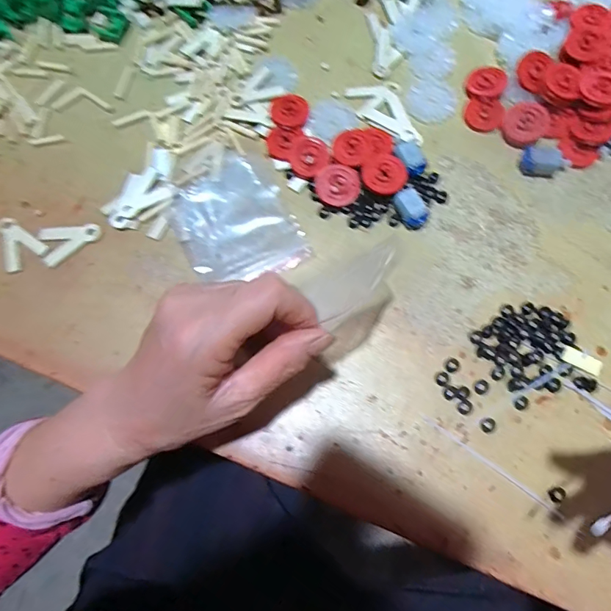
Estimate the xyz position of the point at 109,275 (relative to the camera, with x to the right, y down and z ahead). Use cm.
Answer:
(-14.4, -2.2, 32.3)

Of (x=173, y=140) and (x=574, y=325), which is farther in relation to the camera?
(x=173, y=140)

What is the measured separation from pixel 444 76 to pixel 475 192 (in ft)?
0.358

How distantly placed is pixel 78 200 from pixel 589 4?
0.443 m

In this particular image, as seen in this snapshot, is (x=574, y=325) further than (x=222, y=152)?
No

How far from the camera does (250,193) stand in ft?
1.124

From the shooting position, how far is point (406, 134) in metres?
0.348

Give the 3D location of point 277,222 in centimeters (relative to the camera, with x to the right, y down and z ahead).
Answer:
(-2.1, -6.4, 33.7)

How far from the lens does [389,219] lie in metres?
0.335

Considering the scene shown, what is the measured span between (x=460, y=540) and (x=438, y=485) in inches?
1.32

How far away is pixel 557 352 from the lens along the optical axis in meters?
0.303

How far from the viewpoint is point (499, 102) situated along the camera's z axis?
35.4 cm

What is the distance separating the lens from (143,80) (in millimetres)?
371

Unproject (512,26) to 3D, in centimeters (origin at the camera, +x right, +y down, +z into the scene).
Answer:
(17.3, -23.3, 36.6)

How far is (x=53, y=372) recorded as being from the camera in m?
0.305

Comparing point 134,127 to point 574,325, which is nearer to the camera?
point 574,325

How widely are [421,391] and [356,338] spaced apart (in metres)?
0.057

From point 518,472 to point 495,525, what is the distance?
36 mm

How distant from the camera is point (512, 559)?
0.881 feet

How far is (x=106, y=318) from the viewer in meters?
0.314

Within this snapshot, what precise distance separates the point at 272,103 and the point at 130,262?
0.169 metres
